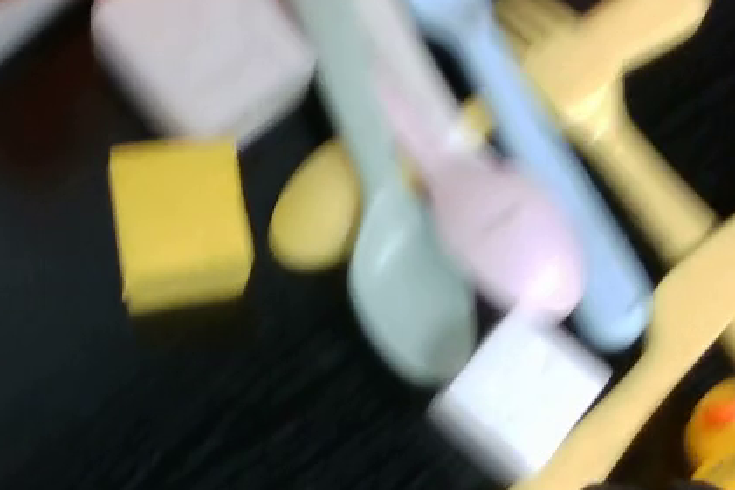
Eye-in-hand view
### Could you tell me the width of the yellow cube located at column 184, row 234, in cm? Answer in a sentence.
The true width of the yellow cube located at column 184, row 234 is 3.9 centimetres.

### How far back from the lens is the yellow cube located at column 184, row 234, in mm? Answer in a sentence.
From where the picture was taken, the yellow cube located at column 184, row 234 is about 311 millimetres away.

